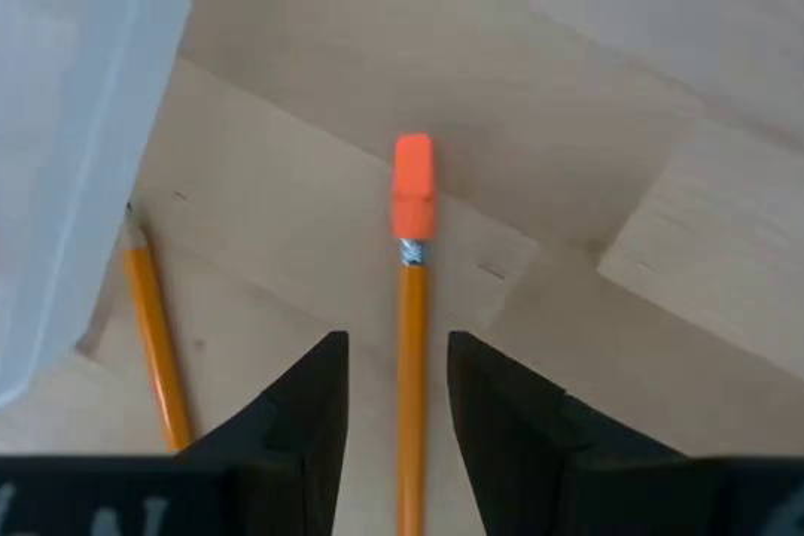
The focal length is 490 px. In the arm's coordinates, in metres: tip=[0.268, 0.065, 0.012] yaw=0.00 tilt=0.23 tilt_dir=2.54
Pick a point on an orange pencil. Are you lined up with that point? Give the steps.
Orange pencil: at (414, 300)
Going straight down, the gripper lands at: (414, 321)
Gap right in the image ≈ 0.000 m
Gap up in the image ≈ 0.006 m
Image right, in the arm's axes = (cos(yaw), sin(yaw)) = (cos(0.00), sin(0.00)) = (1.000, 0.000)
Image up, in the arm's axes = (-sin(yaw), cos(yaw)) = (0.000, 1.000)
Move = gap right · image right + gap up · image up = 0.000 · (1.000, 0.000) + 0.006 · (0.000, 1.000) = (0.000, 0.006) m
Target = tip + move = (0.268, 0.065) + (0.000, 0.006) = (0.268, 0.071) m
Length of the move = √(0.000² + 0.006²) = 0.006 m
Lined up (within 0.02 m)? 0.006 < 0.02, so yes
